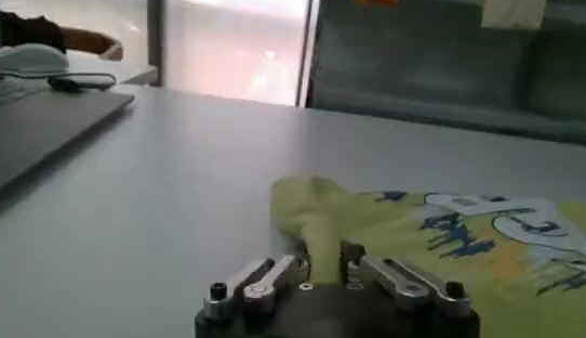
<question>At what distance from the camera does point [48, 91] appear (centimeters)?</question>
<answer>45.6 centimeters.</answer>
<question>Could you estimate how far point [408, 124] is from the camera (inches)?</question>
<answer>24.2 inches.</answer>
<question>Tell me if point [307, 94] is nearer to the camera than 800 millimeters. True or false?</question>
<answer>False.</answer>
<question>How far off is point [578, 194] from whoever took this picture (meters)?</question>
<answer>0.409 meters.</answer>
